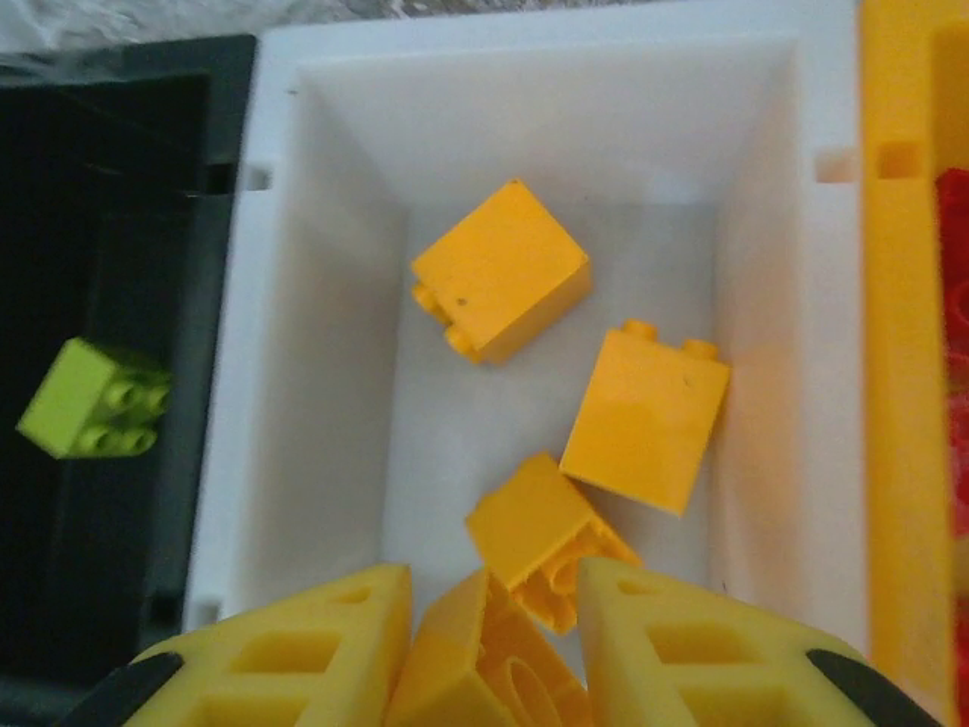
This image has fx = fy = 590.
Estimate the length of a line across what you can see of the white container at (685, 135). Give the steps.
Actual span ≈ 11.8 cm
Edge pixels: (223, 324), (859, 324)
Span in the image = 859 - 223 = 636 px
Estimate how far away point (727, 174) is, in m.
0.154
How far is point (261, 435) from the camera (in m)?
0.118
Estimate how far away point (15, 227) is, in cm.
18.4
